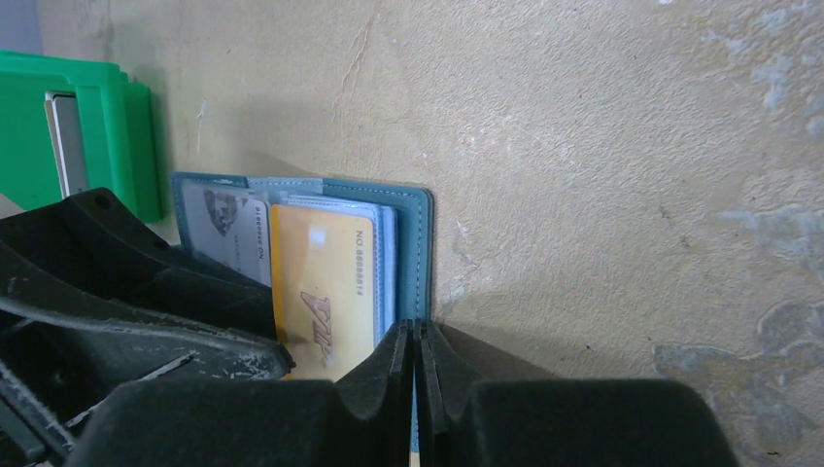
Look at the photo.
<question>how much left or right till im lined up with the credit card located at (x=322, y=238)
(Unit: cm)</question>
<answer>left: 3.6 cm</answer>
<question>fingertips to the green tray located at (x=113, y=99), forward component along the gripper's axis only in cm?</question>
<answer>16.8 cm</answer>
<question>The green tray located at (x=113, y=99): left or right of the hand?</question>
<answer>left</answer>
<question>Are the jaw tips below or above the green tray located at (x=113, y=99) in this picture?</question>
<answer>below</answer>
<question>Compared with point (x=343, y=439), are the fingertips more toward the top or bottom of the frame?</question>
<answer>top</answer>
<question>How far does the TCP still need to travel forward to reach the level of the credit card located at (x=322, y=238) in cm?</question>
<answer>3.0 cm</answer>
